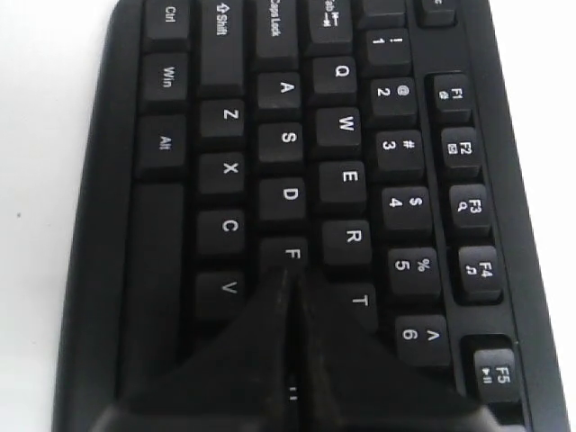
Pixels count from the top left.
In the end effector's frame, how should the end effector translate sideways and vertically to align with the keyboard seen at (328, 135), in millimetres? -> Move the gripper 12 mm right and 43 mm up.
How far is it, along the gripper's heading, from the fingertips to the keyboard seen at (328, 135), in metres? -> Approx. 0.041 m.
